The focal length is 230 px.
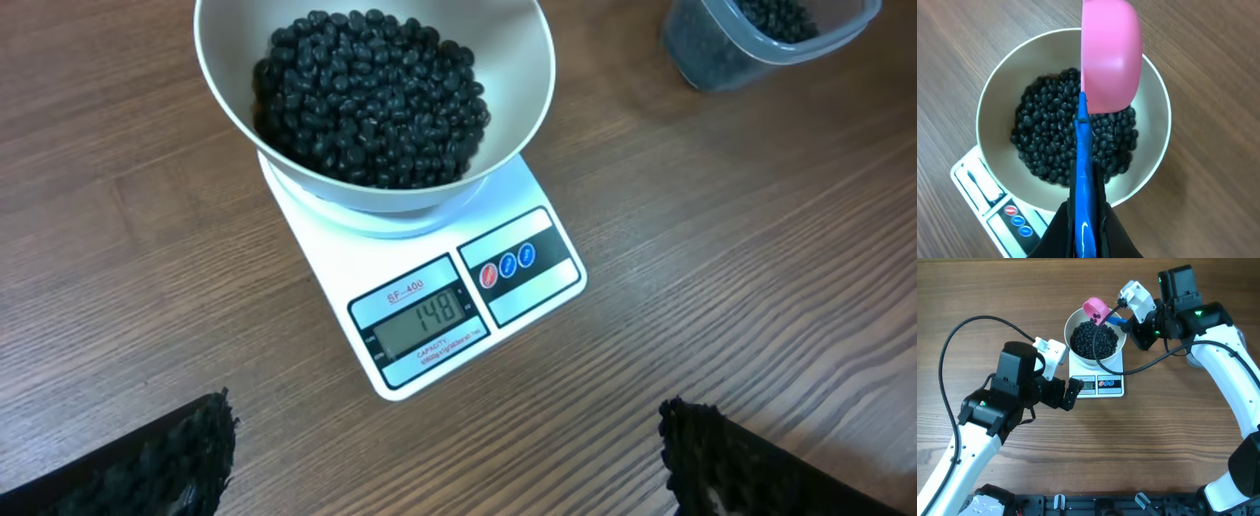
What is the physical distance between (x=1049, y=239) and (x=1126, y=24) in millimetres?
117

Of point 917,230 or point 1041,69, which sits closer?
point 1041,69

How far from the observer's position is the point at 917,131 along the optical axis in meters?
0.313

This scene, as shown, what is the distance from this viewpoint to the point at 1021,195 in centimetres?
19.1

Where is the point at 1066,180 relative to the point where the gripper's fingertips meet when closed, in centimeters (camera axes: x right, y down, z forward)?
(-2.2, 1.8, 13.9)

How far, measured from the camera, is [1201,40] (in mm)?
320

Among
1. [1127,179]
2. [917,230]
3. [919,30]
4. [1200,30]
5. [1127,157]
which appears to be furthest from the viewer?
[919,30]

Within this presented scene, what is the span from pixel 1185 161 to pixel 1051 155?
16.3 centimetres

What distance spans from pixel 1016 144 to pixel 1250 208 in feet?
0.890

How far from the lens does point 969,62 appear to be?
335 mm

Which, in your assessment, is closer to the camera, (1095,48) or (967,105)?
(1095,48)

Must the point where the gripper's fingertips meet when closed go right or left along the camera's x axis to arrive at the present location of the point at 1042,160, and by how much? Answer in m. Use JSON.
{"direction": "left", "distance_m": 0.045}

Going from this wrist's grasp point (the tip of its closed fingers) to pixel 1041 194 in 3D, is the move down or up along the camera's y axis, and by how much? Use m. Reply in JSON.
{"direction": "down", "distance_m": 0.024}

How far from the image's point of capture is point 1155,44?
32.3 cm

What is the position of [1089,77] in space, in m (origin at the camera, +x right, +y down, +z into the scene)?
(0.000, -0.028, 0.125)

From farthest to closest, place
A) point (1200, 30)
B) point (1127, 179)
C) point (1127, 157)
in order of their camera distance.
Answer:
point (1200, 30) > point (1127, 157) > point (1127, 179)

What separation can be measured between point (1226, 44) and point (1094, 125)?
0.740 feet

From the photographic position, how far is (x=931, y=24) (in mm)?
356

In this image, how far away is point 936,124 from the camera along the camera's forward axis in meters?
0.314

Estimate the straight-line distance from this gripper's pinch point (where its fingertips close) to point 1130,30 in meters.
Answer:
0.100

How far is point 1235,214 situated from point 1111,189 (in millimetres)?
158

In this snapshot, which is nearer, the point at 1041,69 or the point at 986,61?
the point at 1041,69

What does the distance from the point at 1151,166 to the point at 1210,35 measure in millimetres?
240

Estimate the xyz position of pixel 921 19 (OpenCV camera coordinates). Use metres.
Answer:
(-0.263, -0.172, 0.359)

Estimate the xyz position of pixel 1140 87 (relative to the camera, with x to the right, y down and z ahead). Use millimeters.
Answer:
(52, -40, 228)

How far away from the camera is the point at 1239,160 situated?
0.278 m

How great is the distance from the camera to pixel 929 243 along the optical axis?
27.7 centimetres
